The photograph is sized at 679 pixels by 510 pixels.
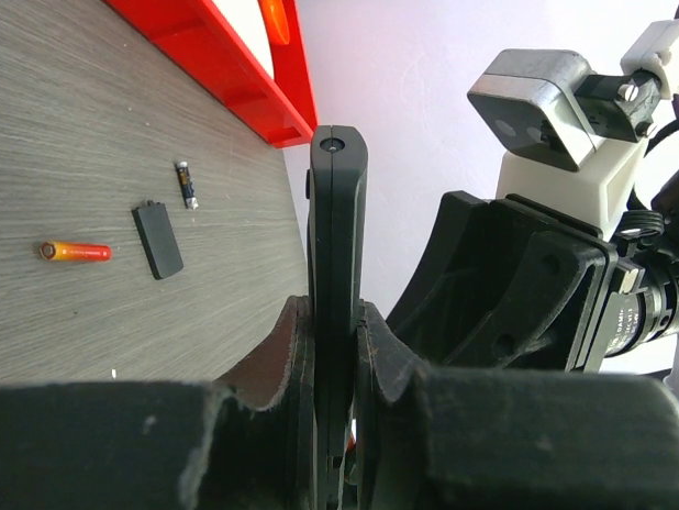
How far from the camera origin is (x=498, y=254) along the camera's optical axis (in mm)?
186

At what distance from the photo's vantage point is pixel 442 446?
0.03 meters

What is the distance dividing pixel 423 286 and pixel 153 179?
0.838 feet

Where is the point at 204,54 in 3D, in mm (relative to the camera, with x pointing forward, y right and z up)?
(407, -127, 189)

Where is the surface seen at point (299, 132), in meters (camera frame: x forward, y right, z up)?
(0.609, -0.056, 0.172)

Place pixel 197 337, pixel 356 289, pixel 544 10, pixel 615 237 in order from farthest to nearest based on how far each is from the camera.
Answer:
pixel 544 10
pixel 197 337
pixel 615 237
pixel 356 289

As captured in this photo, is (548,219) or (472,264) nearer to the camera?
(548,219)

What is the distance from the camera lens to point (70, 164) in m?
0.27

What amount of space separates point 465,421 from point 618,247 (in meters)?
0.20

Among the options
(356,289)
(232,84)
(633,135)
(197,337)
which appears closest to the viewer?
(356,289)

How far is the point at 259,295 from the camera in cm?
52.7

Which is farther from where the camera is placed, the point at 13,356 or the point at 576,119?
the point at 13,356

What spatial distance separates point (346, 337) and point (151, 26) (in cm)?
36.4

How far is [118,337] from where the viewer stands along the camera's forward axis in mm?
275

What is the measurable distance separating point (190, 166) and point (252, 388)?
38.2 cm

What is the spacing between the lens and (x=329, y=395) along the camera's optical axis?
12.1 cm

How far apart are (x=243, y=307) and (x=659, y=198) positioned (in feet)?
1.26

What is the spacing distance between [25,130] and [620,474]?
29.7 cm

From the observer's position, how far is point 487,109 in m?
0.17

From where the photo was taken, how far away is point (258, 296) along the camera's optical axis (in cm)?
52.2

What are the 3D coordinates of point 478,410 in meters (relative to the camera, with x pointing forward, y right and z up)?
(0.033, 0.011, -0.012)

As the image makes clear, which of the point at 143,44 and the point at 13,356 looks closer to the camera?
the point at 13,356

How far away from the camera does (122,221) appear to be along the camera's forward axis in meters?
0.30
